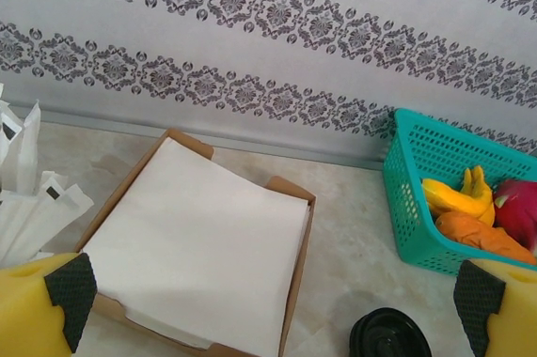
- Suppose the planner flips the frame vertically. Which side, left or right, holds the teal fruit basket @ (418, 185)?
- right
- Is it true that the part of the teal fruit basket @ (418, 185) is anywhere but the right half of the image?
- no
